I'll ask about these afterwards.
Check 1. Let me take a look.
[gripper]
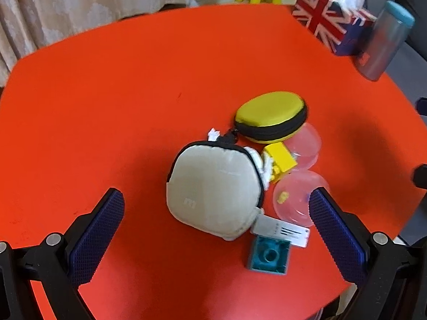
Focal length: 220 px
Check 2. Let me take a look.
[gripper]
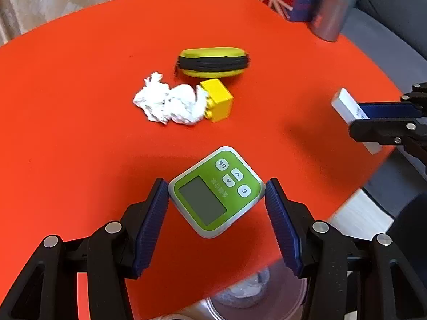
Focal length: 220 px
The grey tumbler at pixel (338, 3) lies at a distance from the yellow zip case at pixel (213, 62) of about 30cm.
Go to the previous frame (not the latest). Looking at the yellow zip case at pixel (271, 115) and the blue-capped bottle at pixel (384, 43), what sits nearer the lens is the yellow zip case.
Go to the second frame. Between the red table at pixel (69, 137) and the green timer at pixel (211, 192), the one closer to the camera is the green timer.
